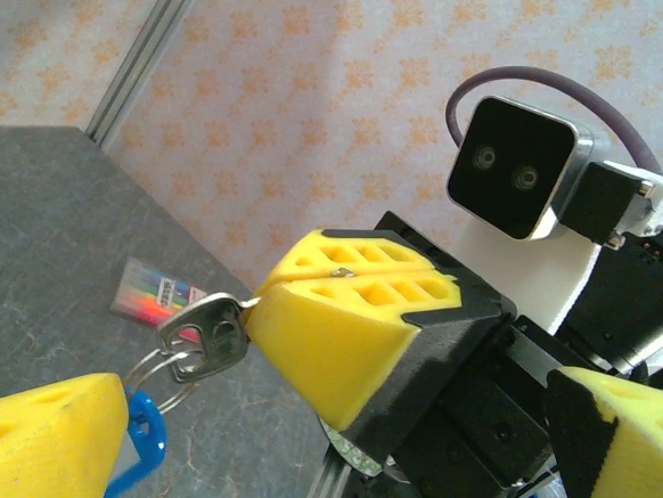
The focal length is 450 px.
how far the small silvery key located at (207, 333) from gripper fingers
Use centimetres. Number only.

3.4

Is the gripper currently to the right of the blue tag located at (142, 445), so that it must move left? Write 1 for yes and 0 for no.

1

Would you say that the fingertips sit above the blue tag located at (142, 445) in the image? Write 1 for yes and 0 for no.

1

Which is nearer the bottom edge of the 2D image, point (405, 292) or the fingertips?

the fingertips

